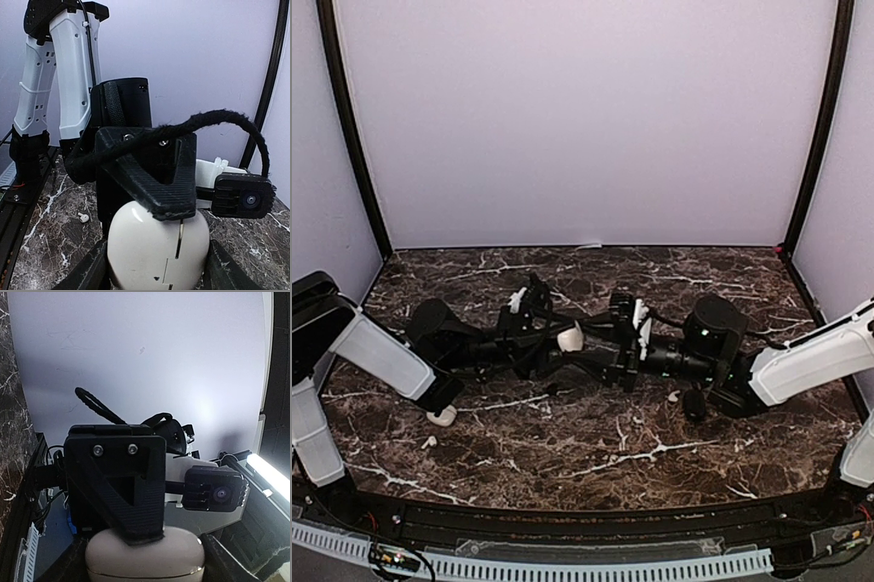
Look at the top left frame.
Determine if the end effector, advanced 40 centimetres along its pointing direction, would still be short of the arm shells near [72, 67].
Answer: No.
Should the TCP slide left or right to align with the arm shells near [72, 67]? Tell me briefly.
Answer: From the hand's current position, the arm shells near [72, 67] is to the left.
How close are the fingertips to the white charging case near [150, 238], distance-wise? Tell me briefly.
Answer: The distance separating the white charging case near [150, 238] from the fingertips is 2.0 centimetres.
